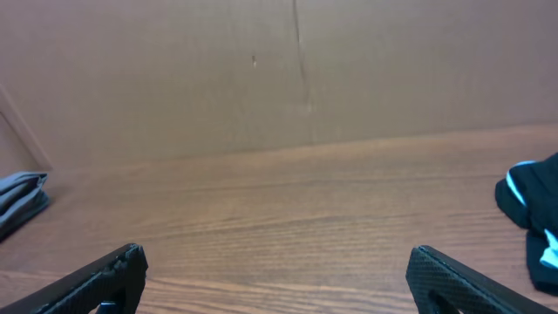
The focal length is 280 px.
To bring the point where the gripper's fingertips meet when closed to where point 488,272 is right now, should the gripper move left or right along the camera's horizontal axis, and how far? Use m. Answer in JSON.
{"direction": "right", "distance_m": 0.212}

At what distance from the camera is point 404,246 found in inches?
12.99

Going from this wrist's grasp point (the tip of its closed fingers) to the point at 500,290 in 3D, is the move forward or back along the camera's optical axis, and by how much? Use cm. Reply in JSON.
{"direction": "back", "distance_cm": 3.2}

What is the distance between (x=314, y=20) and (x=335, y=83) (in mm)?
126

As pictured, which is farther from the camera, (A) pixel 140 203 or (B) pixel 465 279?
(A) pixel 140 203

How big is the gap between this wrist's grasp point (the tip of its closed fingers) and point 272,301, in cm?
23.8

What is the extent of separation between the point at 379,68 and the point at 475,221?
0.327 metres

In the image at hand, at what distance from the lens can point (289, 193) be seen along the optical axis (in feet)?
1.595

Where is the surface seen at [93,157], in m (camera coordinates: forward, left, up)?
(0.815, 0.530, -0.005)

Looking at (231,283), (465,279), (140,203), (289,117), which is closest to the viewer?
(465,279)

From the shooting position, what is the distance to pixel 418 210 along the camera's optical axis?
0.381 metres

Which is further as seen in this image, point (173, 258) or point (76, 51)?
point (76, 51)

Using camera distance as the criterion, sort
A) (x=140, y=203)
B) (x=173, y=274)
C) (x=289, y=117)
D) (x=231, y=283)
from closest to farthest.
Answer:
(x=231, y=283)
(x=173, y=274)
(x=140, y=203)
(x=289, y=117)

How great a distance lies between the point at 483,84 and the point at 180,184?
0.623 meters

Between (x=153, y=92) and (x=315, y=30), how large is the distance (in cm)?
40.3

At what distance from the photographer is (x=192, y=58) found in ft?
2.033

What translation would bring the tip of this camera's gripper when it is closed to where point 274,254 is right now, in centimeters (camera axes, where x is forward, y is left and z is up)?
(26.7, 0.3, -9.1)

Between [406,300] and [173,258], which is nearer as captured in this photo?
[406,300]

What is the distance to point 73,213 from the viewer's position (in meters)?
0.578

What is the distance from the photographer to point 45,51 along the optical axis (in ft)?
2.276

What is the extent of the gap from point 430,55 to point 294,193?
1.174 ft

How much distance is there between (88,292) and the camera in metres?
0.067

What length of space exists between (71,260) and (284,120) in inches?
18.09

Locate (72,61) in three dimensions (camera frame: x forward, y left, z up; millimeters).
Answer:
(689, 502, 232)

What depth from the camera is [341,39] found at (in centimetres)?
54.0

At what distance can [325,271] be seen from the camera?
321mm

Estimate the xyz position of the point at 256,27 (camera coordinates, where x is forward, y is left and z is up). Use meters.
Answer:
(0.564, 0.039, 0.256)
